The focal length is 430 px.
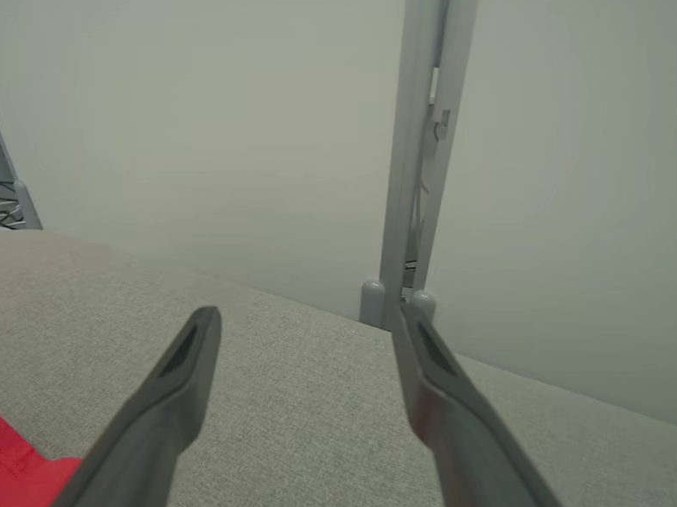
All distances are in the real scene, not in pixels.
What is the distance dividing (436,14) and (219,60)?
0.31 m

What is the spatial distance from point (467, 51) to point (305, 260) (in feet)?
1.27

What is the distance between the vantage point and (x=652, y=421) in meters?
0.33

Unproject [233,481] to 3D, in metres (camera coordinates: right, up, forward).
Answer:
(-0.062, -0.135, 0.239)

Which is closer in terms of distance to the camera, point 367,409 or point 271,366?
point 367,409

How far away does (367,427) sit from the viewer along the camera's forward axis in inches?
11.18

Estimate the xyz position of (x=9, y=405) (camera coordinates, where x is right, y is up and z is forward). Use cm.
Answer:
(-23.4, -10.8, 27.5)

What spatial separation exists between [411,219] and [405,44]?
0.22 metres

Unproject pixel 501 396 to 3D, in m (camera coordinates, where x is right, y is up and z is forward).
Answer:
(0.124, -0.110, 0.332)

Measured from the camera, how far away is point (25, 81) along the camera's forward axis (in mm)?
844

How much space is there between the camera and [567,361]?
23.72 inches

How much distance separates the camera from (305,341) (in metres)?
0.37

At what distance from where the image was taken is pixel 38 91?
840mm

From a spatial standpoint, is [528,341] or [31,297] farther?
[528,341]

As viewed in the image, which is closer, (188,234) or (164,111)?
(164,111)

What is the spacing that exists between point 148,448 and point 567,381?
2.194ft

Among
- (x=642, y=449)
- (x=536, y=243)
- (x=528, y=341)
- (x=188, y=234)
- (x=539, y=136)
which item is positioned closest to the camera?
(x=642, y=449)

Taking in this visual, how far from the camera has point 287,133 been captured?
0.63 metres

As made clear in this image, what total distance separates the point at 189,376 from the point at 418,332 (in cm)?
5.0

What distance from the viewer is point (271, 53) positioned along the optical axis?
1.916 feet

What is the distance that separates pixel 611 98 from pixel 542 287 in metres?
0.23

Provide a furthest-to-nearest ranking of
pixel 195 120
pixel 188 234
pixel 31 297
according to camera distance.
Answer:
pixel 188 234 > pixel 195 120 > pixel 31 297

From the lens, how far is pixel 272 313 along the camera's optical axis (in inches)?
15.91
